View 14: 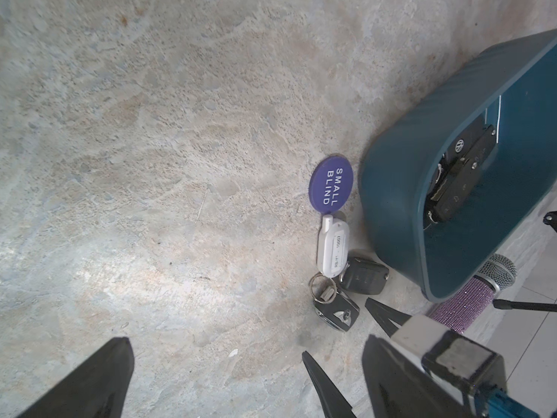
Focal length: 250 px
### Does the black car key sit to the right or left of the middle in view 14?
right

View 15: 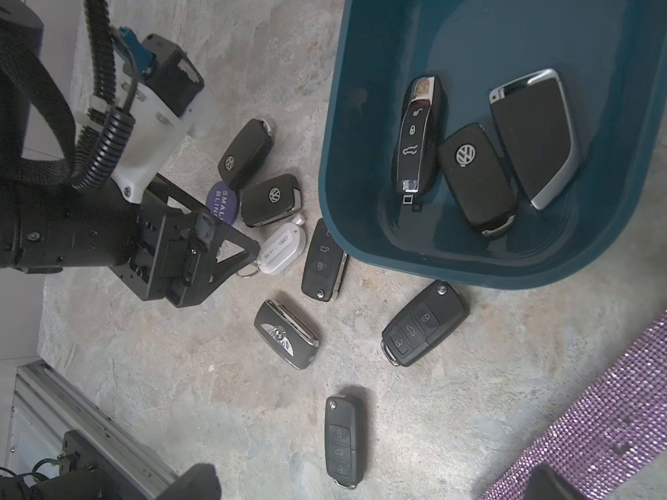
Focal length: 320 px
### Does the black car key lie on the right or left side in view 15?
right

